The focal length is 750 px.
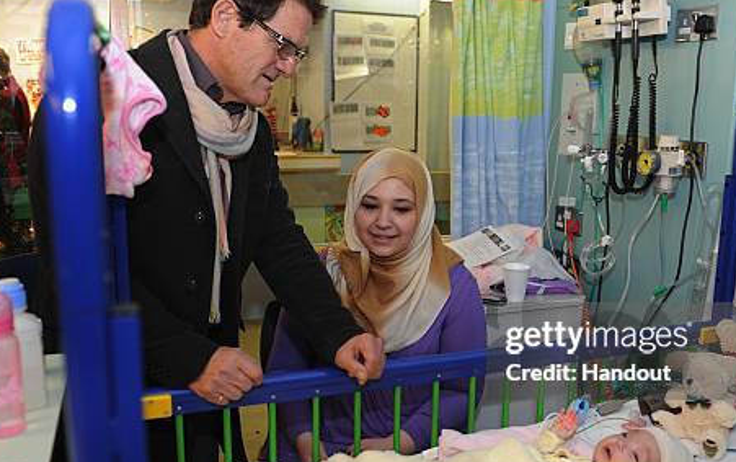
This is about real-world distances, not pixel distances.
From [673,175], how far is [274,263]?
1.61 metres

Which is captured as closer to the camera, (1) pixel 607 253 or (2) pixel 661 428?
(2) pixel 661 428

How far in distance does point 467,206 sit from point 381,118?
3.13 ft

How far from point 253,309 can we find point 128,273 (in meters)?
2.79

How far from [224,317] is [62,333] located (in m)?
1.15

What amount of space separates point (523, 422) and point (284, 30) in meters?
1.27

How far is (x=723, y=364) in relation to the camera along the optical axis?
195 cm

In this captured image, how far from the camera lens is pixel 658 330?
2.16m

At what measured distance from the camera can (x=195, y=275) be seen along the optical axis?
171 cm

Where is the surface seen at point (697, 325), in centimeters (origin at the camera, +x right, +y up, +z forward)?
(94, -27, 210)

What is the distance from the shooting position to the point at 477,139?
3.29 meters

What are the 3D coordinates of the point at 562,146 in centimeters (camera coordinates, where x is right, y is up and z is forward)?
(88, 38, 337)

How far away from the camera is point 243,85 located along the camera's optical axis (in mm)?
1693

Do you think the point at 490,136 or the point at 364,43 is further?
the point at 364,43

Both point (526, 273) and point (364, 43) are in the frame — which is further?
point (364, 43)

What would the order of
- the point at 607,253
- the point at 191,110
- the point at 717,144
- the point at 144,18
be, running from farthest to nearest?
the point at 144,18 > the point at 607,253 > the point at 717,144 > the point at 191,110

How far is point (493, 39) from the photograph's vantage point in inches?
129

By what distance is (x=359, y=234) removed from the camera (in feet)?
7.49

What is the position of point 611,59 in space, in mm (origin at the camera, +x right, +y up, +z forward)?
(999, 704, 3061)

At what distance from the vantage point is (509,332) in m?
2.23

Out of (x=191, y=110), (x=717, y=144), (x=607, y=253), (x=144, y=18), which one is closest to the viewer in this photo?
(x=191, y=110)

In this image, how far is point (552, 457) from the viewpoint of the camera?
1609 millimetres

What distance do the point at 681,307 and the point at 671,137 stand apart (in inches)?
24.5
